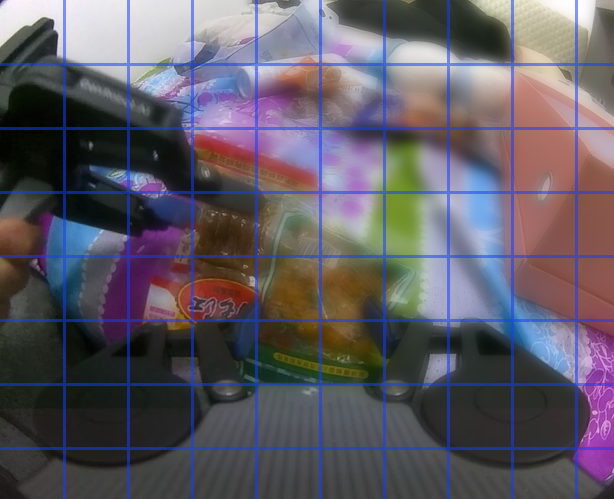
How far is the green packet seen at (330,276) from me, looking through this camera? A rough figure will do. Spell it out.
Fourteen centimetres.
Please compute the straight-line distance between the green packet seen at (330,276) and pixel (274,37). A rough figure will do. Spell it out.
Forty-two centimetres.
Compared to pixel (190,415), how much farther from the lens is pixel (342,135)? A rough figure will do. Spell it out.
Twenty-nine centimetres.
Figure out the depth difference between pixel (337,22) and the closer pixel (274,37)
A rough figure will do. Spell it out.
Eight centimetres.
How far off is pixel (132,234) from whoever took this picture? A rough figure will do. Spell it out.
Sixteen centimetres.
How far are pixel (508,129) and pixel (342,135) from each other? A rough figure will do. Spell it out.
Twenty-two centimetres.
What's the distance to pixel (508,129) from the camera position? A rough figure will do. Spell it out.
Twenty-eight centimetres.
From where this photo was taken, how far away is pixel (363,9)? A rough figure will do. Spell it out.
Sixty-one centimetres.
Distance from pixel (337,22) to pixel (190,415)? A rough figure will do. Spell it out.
Sixty-three centimetres.
